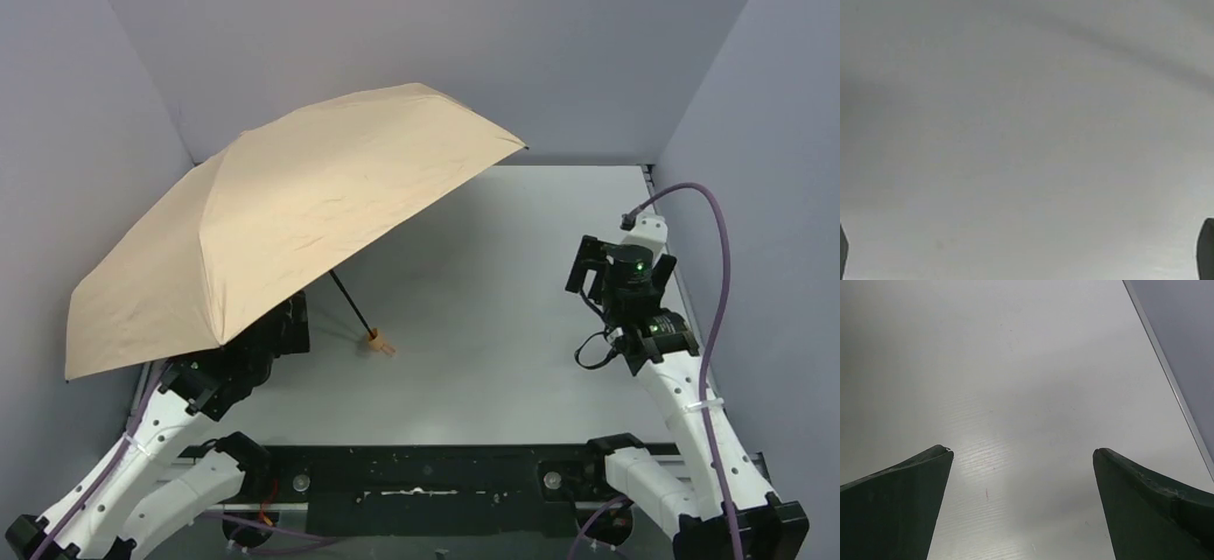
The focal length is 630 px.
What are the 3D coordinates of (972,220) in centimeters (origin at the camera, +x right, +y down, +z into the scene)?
(-2.8, 4.2, 32.6)

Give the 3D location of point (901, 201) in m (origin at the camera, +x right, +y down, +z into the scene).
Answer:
(-0.066, 0.033, 0.332)

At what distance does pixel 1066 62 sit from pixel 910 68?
3.30 inches

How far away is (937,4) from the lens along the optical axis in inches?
13.43

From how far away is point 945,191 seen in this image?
12.96 inches

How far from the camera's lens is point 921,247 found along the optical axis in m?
0.33

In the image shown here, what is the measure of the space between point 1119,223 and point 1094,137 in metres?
0.04

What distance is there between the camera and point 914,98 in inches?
13.27

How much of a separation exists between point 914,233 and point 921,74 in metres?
0.08

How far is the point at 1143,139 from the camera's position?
1.046 feet

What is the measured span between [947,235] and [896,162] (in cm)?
4.8

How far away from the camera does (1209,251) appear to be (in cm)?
14.2

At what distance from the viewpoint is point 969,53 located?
0.34 meters

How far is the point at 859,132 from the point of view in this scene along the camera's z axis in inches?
13.35

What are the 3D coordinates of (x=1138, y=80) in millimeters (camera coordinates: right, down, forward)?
(57, -31, 323)

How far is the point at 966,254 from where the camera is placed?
12.77 inches

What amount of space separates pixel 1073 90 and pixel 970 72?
2.18 inches

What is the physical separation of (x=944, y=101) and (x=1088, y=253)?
110 millimetres
